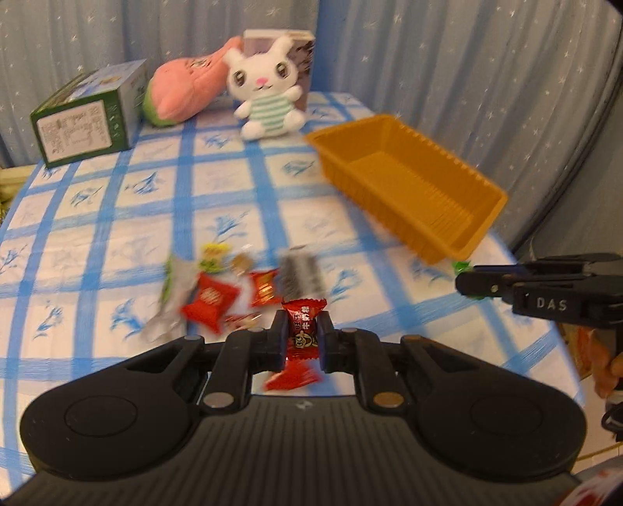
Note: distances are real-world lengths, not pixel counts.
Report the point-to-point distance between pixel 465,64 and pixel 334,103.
44.2cm

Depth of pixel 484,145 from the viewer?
87.3cm

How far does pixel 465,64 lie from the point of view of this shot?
63.9cm

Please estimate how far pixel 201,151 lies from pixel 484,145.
95.6cm

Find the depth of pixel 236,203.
38.8cm

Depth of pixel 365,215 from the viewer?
40.4cm

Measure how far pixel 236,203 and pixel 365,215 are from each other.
18.1cm

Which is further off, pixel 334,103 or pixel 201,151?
Pixel 334,103

